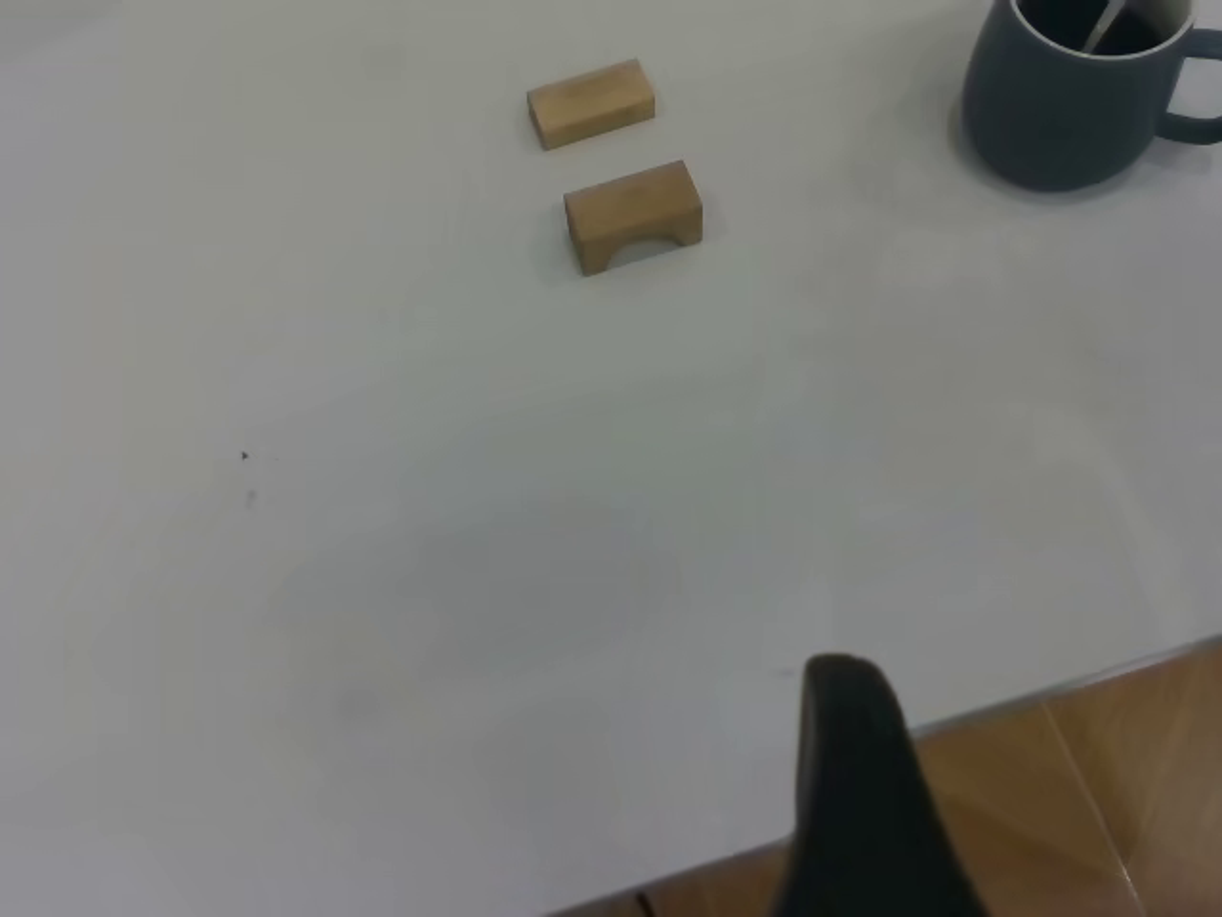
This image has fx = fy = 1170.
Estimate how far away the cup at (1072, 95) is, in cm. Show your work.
Physical size ≈ 9.2 cm
Endpoints: (963, 95), (1171, 95)
Apparent size = 1171 − 963 = 208 px
Depth = focal length × physical size ÷ apparent size = 1170 × 9.2 ÷ 208 = 51.8 cm
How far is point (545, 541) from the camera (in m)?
0.507
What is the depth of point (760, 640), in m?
0.480
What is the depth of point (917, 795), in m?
0.096
